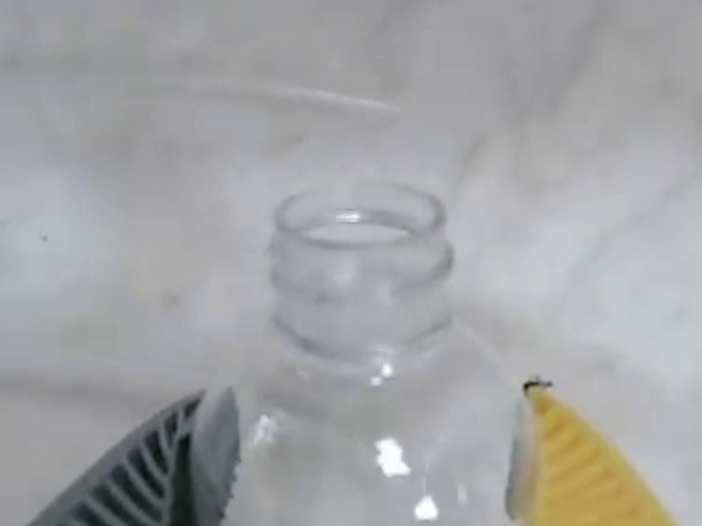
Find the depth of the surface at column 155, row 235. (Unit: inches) 5.2 inches
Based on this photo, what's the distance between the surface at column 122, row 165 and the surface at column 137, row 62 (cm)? 1.5 centimetres
